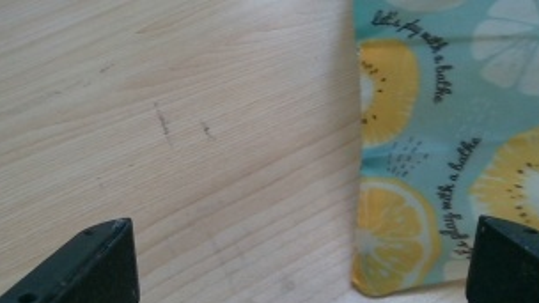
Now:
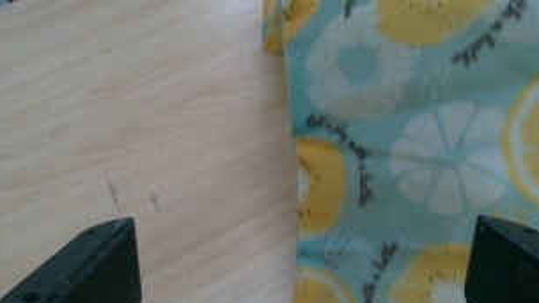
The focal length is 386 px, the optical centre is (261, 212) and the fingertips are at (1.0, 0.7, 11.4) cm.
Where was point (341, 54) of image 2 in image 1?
out of view
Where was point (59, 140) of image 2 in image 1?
[108, 77]
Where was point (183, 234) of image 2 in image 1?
[237, 161]
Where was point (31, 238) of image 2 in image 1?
[82, 166]
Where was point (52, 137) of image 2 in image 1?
[101, 74]
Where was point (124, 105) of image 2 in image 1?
[173, 42]
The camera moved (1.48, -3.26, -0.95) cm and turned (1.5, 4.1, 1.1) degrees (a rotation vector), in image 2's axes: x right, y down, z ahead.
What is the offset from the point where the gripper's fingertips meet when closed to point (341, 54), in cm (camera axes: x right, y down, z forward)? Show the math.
Match in image 1: out of view, so can't triangulate
Estimated depth ≈ 17.2 cm
Right of the camera = (x − centre x) × depth ÷ focal length = (341 − 261) × 17.2 ÷ 386 = 3.6 cm
Down from the camera = (y − centre y) × depth ÷ focal length = (54 − 212) × 17.2 ÷ 386 = -7.0 cm
Offset = (right, down, depth) − fingertips = (3.6, -7.0, 17.2) − (1.0, 0.7, 11.4) = (2.6, -7.7, 5.8) cm
Between the fingers? no
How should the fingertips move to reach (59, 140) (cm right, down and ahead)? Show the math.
Match in image 1: (108, 77)
Lens distortion: small
Without the rotation = (108, 77) rotated by (-1.5, -4.1, -1.1) degrees = (74, 87)
Disparity in y = 87 − 140 = -53 px
Pixels from centre = 87 − 212 = -125 px
Depth = (focal length × move down − pixels from centre × move ahead) ÷ disparity = (386 × (-3.26) − (-125) × (-0.95)) ÷ (-53) = (-1258.36 − 118.75) ÷ (-53) = -1377.11 ÷ (-53) = 26.0 cm
Right of the camera = (x − centre x) × depth ÷ focal length = (59 − 261) × 26.0 ÷ 386 = -13.6 cm
Down from the camera = (y − centre y) × depth ÷ focal length = (140 − 212) × 26.0 ÷ 386 = -4.8 cm
Offset = (right, down, depth) − fingertips = (-13.6, -4.8, 26.0) − (1.0, 0.7, 11.4) = (-14.6, -5.5, 14.6) cm
Between the fingers? no
